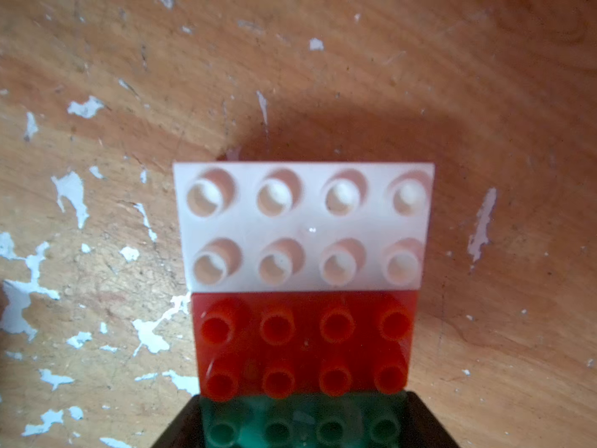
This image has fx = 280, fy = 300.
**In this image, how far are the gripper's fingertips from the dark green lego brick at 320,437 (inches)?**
Around 0.5 inches, I'd say.

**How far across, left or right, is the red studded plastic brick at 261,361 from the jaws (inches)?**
0.5 inches to the left or so.

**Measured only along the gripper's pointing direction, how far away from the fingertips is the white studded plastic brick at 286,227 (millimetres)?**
About 6 millimetres, forward only.

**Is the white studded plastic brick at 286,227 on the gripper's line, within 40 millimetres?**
No.

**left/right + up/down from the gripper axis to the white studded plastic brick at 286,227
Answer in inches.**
You'd move 0.2 inches to the left and 2.3 inches up.

